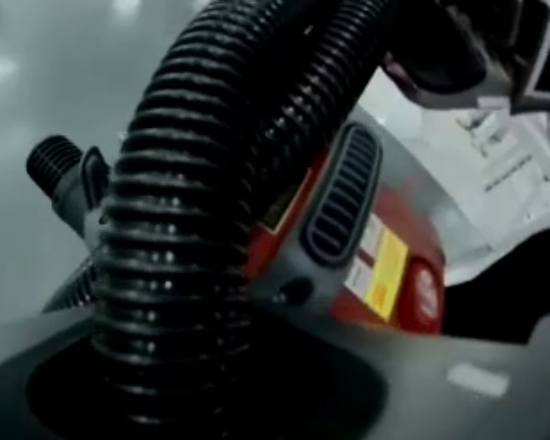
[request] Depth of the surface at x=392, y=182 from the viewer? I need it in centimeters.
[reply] The surface at x=392, y=182 sits about 97.2 centimeters away.
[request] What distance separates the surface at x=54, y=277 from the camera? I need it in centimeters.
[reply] Looks like 43.7 centimeters.
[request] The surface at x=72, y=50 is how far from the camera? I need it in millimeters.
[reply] The surface at x=72, y=50 sits about 656 millimeters away.
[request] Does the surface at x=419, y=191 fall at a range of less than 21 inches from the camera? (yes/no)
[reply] No
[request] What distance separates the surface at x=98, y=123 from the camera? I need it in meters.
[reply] Depth: 0.603 meters.
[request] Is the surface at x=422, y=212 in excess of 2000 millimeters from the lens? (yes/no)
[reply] No
